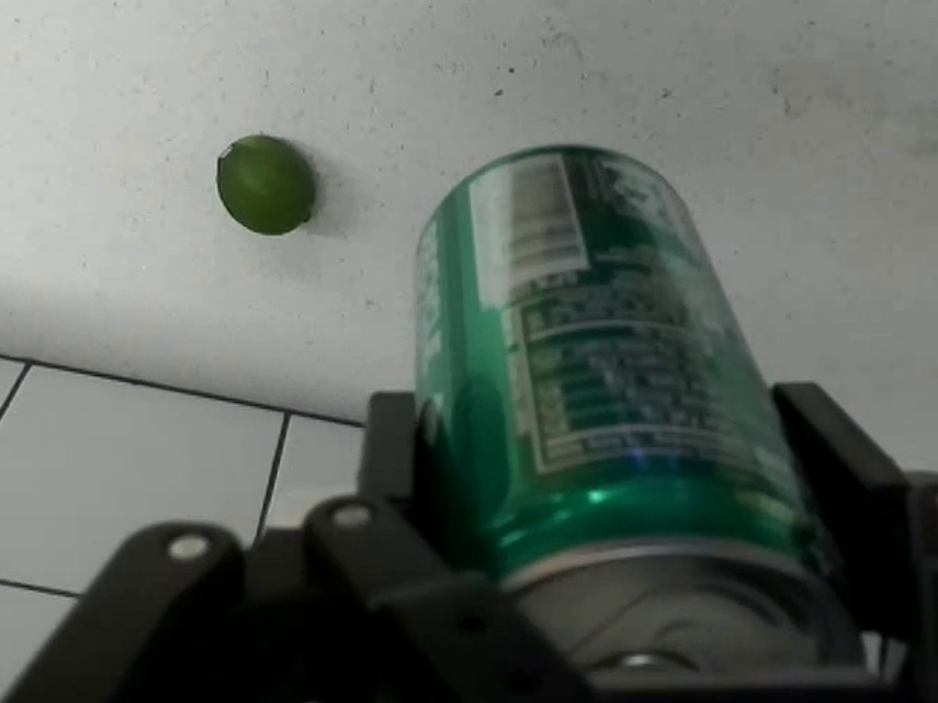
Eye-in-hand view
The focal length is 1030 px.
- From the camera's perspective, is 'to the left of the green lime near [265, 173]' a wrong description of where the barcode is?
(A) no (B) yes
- (B)
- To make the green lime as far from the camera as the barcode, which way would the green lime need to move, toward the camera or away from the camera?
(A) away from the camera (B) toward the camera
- (B)
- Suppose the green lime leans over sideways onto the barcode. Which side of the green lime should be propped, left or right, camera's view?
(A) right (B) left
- (A)
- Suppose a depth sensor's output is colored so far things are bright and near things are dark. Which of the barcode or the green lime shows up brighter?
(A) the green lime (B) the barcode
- (A)
